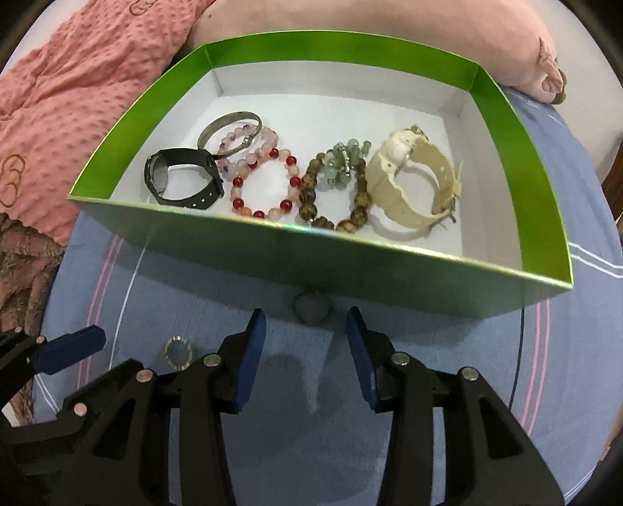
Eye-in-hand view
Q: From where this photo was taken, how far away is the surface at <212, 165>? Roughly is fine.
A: 0.15 meters
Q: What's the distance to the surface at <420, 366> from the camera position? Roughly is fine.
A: 0.07 meters
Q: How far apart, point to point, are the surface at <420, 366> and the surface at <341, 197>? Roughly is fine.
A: 0.12 meters
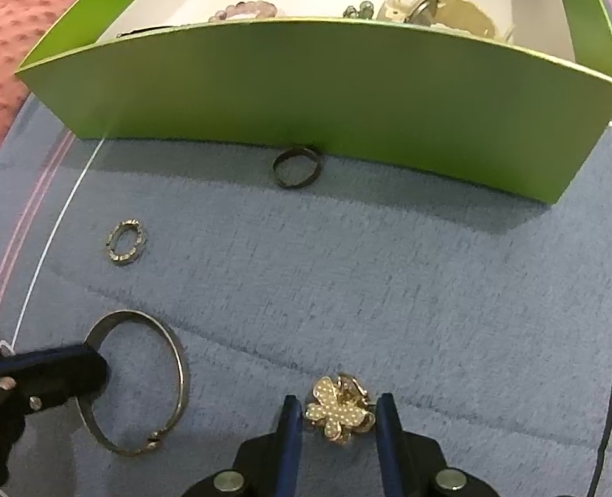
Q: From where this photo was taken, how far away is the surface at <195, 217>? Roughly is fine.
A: 0.17 meters
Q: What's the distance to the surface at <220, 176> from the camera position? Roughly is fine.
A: 0.18 meters
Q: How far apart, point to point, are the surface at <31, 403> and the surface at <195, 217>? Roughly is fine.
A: 0.11 meters
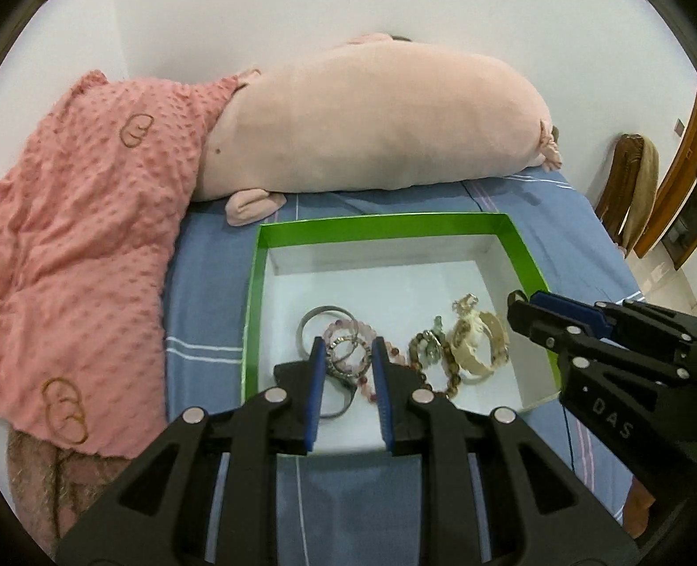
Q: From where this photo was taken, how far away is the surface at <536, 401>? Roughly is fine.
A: 0.21 meters
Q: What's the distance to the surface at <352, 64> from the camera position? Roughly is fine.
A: 0.29 meters
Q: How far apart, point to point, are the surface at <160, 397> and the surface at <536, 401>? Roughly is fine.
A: 0.38 meters
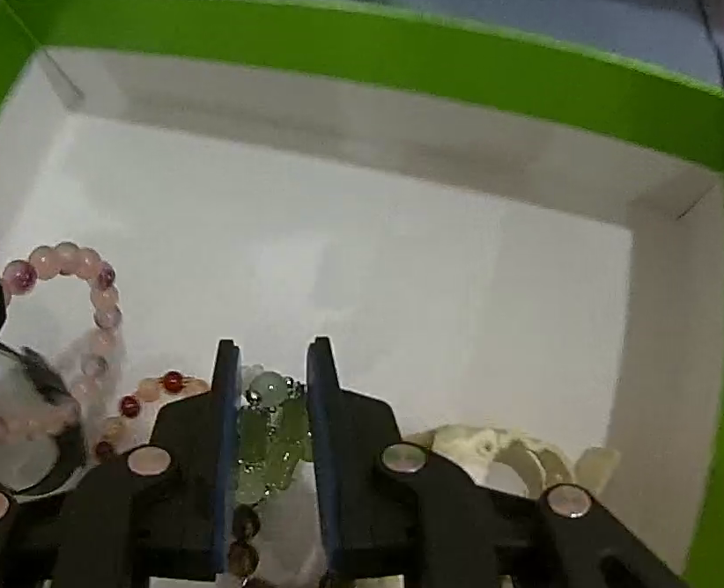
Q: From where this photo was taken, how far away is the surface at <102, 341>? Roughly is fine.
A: 0.18 meters
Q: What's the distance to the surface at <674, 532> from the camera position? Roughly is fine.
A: 0.13 meters
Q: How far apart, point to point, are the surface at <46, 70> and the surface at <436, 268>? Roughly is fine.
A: 0.18 meters
